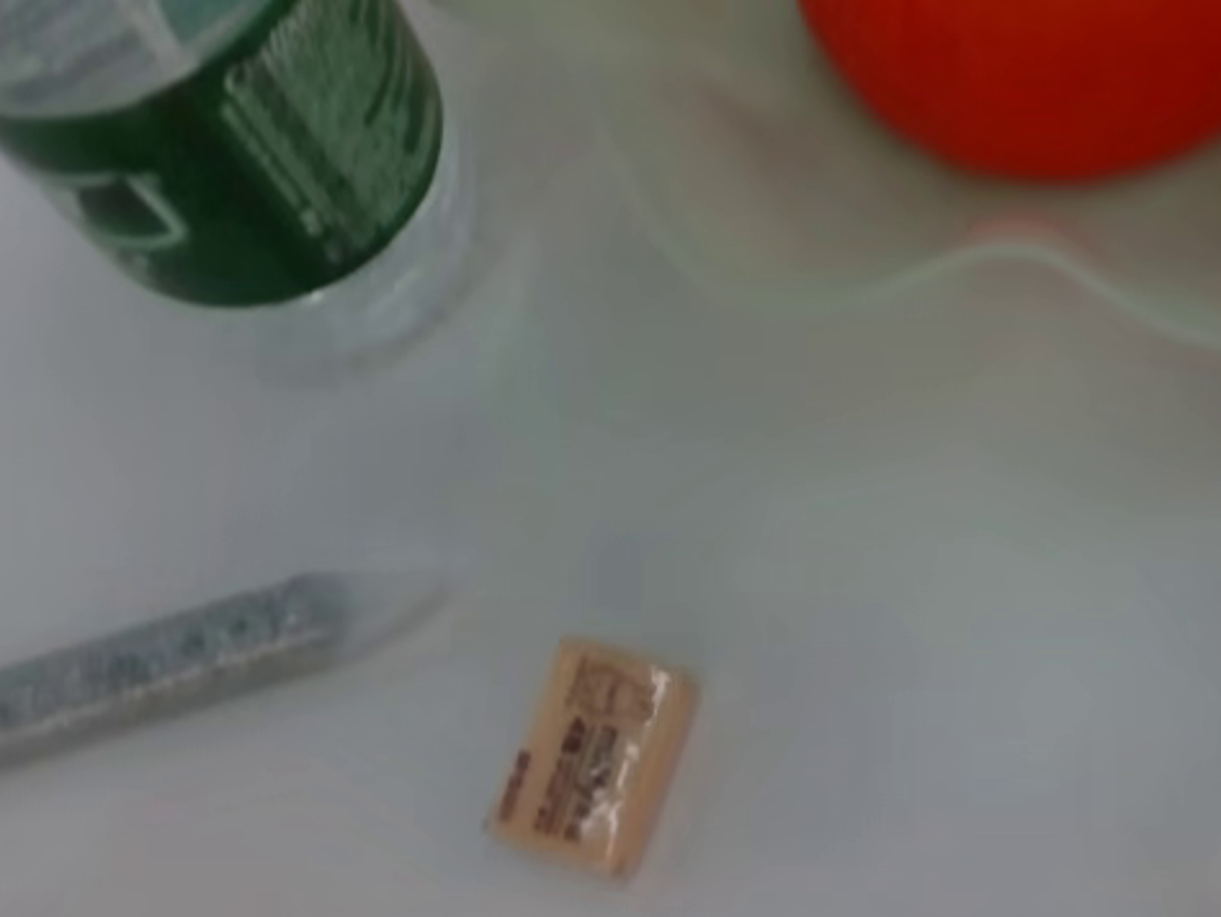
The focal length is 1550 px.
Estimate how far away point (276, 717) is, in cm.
25.1
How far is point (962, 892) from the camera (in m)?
0.235
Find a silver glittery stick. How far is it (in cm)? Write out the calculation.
Location: (202, 660)
Endpoints: (191, 609), (220, 703)
Span in pixels = √((220 − 191)² + (703 − 609)²) = 98 px
Real span ≈ 1.6 cm
Depth = focal length × real span ÷ span in pixels = 1550 × 1.6 ÷ 98 = 25.3 cm
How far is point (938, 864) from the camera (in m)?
0.237
